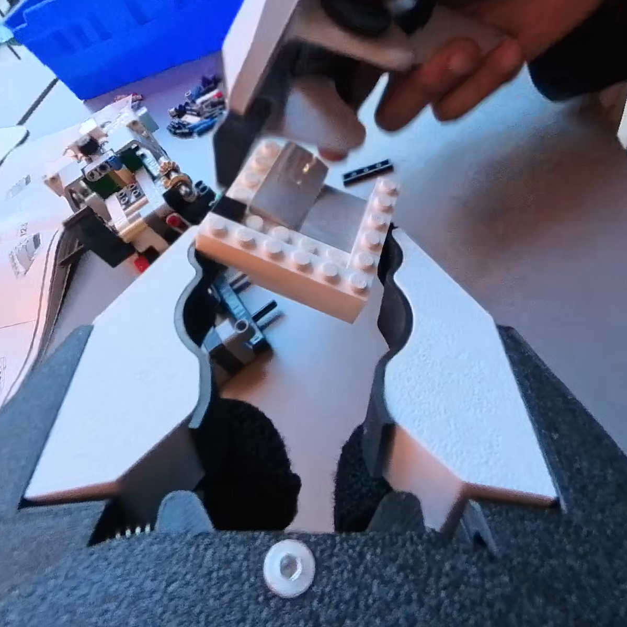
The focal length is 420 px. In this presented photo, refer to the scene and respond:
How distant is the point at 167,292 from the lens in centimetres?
10.1

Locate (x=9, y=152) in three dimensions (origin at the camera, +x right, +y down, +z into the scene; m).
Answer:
(-0.361, -0.193, 0.465)

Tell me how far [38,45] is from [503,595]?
579 millimetres

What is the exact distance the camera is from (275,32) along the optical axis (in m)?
0.118

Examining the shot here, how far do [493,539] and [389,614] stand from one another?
0.019m

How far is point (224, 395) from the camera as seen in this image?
0.212 metres

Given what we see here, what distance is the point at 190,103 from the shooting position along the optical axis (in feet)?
1.253

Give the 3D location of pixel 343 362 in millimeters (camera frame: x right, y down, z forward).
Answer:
(13, 20, 200)

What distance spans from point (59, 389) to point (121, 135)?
23.4 centimetres

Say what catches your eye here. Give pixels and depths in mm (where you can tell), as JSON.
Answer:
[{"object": "blue bin", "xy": [132, 7], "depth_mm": 384}, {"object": "black plate", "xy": [365, 170]}, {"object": "white L-shaped Lego assembly", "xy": [284, 257], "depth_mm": 109}]

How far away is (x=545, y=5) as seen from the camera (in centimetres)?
18.0

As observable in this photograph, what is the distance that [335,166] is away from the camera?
10.73 inches

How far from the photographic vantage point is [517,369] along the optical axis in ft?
0.280

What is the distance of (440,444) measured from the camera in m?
0.071

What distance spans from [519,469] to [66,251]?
32.6 centimetres
